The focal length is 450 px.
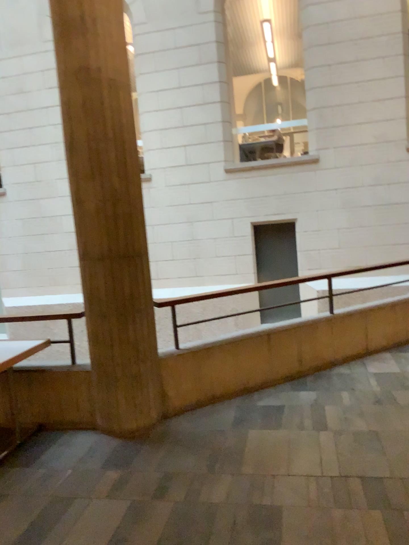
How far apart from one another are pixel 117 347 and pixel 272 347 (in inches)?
63.5

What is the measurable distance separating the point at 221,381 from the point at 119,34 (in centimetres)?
293

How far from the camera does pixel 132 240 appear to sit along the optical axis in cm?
345

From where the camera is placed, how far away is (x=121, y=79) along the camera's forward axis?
330 centimetres

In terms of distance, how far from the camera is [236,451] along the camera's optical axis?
3.07 m

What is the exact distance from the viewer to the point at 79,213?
3.37 meters

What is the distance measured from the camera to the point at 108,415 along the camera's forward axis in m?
3.51

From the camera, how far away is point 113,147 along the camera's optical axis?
330 centimetres

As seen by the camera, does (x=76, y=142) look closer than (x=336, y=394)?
Yes

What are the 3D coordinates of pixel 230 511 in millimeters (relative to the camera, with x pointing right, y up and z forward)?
(133, -1294, 2430)

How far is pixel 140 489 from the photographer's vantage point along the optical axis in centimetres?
271

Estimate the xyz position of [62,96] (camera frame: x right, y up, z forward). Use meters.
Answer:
(-1.05, 1.28, 3.29)

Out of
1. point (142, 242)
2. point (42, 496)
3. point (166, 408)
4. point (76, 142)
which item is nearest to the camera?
point (42, 496)

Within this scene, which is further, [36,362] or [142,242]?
[36,362]

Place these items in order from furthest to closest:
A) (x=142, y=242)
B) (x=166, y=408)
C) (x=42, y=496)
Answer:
1. (x=166, y=408)
2. (x=142, y=242)
3. (x=42, y=496)

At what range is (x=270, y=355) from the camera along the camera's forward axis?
4328 millimetres

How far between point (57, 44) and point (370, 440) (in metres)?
3.55

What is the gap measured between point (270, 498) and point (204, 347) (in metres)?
1.59

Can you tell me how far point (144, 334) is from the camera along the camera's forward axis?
3.54m

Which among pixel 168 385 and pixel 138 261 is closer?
pixel 138 261

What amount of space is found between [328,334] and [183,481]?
2.45 meters

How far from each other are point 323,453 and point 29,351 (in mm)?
2411

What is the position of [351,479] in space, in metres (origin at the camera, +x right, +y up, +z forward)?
(0.86, -1.22, 2.65)
